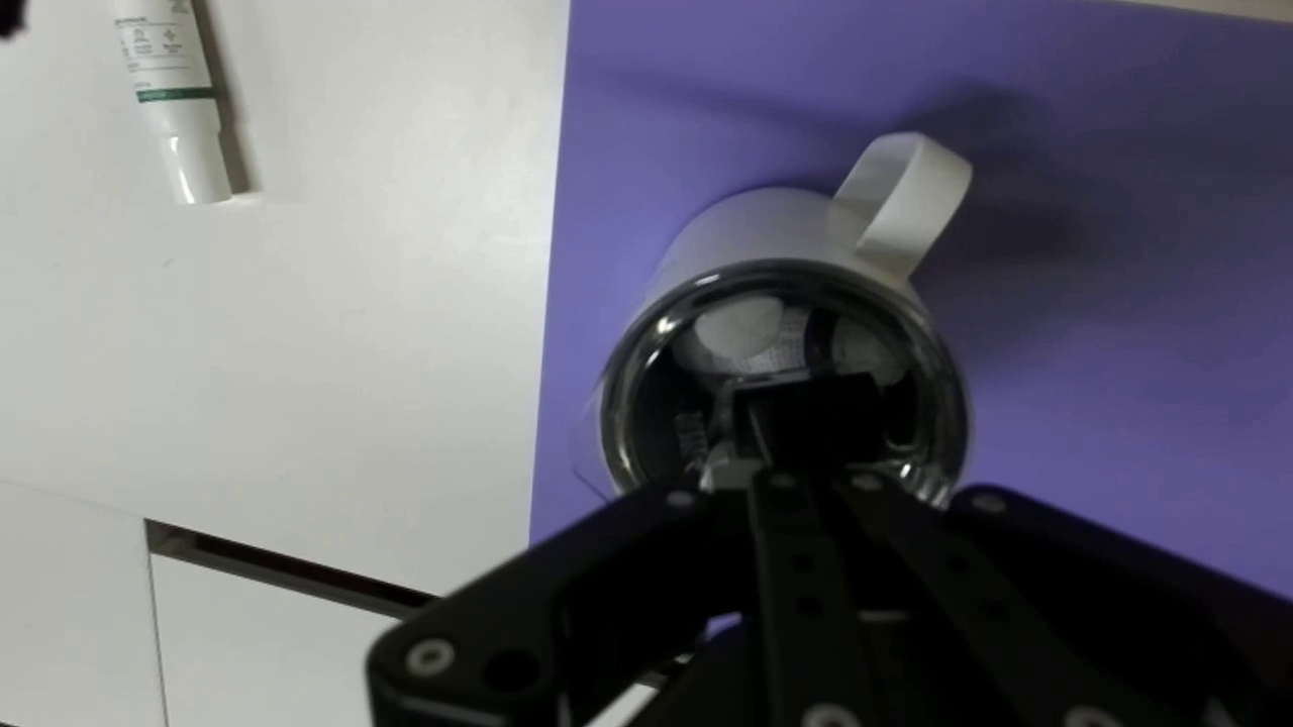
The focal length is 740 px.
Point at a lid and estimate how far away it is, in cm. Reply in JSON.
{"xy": [190, 152], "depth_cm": 25.4}
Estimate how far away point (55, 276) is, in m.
0.303
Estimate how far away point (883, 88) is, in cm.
22.9
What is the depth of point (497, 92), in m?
0.248
